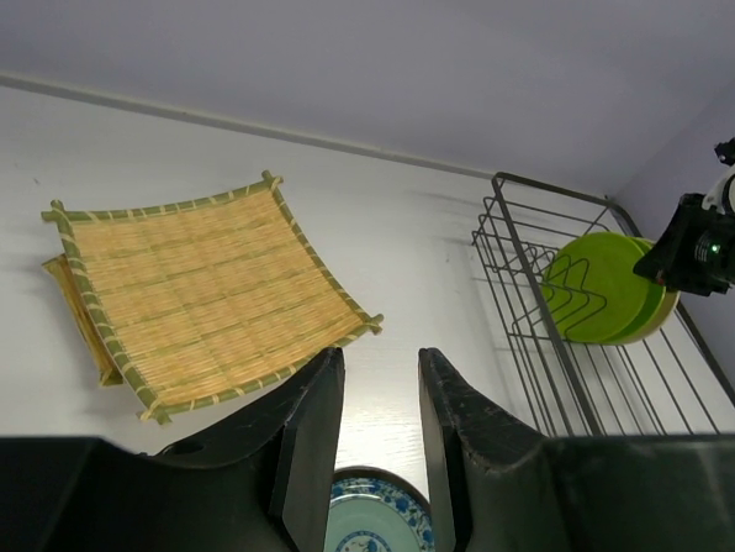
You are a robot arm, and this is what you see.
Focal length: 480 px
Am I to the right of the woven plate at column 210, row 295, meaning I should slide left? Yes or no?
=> Yes
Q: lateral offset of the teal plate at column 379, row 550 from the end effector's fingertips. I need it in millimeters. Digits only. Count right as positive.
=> -10
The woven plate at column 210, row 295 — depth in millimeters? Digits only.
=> 424
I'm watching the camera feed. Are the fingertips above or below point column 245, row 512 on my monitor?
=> Above
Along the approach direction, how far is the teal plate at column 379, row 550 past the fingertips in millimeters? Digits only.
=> 9
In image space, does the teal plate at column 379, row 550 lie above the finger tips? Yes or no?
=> No
